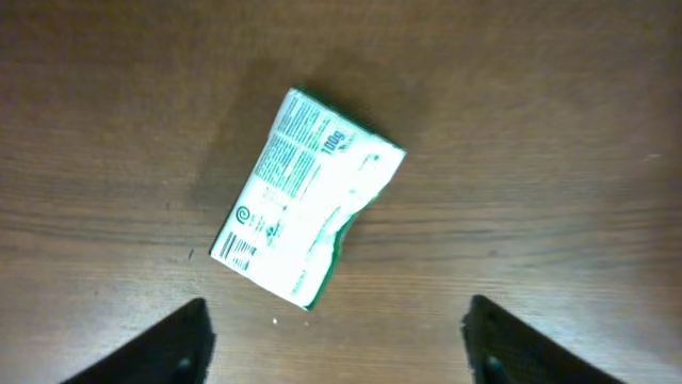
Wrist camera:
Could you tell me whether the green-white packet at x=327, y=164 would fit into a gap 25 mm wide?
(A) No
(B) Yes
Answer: A
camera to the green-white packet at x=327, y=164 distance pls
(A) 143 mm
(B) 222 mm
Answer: A
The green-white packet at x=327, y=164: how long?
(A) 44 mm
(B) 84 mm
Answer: B
